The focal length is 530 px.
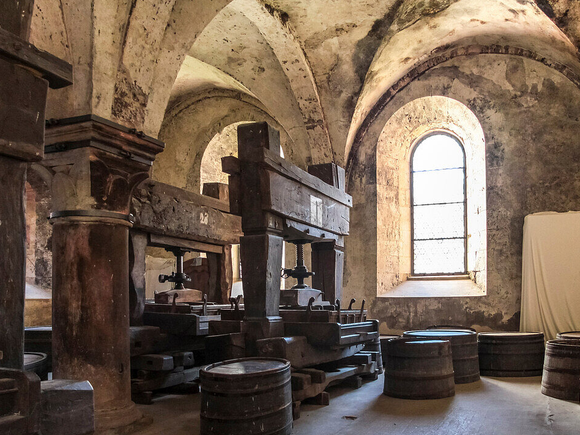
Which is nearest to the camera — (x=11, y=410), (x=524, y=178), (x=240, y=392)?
(x=11, y=410)

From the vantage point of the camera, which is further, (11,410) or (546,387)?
(546,387)

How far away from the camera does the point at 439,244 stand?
10.9 metres

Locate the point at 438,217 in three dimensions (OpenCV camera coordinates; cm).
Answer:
(311, 0, 1098)

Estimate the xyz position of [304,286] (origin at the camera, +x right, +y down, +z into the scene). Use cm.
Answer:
(19, 93, 710)

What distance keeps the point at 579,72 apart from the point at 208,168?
8294 mm

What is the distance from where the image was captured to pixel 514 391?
582 centimetres

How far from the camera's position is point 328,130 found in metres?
10.2

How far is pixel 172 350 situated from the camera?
5942mm

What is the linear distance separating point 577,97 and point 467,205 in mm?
2734

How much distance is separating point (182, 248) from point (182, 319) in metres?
1.37

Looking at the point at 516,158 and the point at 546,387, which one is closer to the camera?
the point at 546,387

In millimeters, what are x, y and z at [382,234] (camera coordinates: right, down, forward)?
(1848, 331, 10587)

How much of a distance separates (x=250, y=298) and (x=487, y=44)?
24.5ft

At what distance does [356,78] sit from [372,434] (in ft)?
23.0

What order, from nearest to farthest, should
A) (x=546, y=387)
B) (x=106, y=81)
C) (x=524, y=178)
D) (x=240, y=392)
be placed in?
(x=240, y=392), (x=106, y=81), (x=546, y=387), (x=524, y=178)

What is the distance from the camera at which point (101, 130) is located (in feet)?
14.8

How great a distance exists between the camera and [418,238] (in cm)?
1111

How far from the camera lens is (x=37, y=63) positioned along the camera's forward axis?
270 cm

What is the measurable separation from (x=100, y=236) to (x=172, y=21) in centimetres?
245

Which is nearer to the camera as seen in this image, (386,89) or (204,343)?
(204,343)

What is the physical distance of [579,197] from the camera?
8993 millimetres

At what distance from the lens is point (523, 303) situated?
9.09 meters
